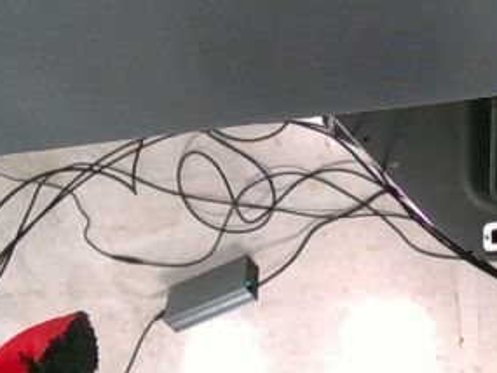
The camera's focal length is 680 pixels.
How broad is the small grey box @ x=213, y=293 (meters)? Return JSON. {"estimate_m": 0.10}
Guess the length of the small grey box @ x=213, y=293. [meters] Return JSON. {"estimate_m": 0.21}
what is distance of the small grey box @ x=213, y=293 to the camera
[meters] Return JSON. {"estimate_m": 1.41}
